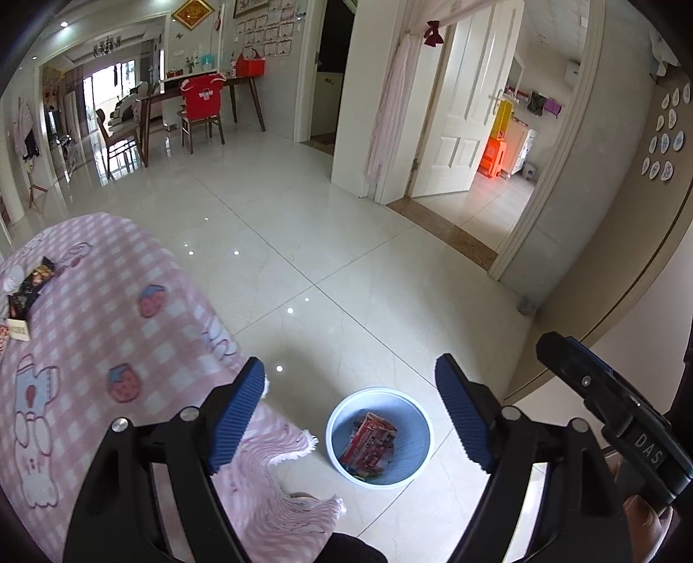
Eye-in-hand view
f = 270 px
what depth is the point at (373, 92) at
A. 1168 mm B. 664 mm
A.
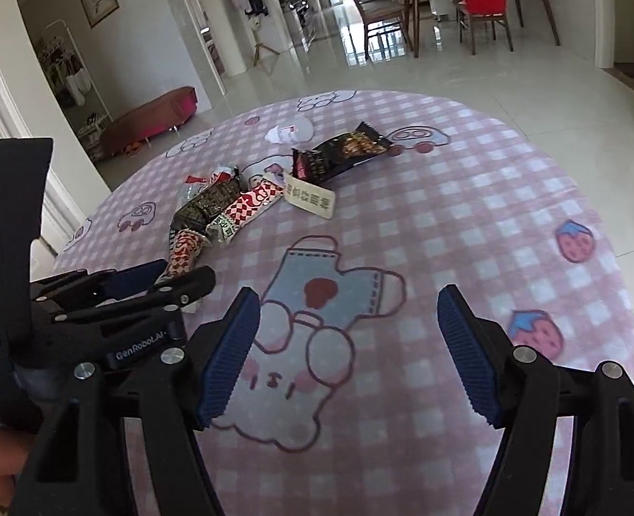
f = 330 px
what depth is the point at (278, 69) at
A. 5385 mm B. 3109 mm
B.
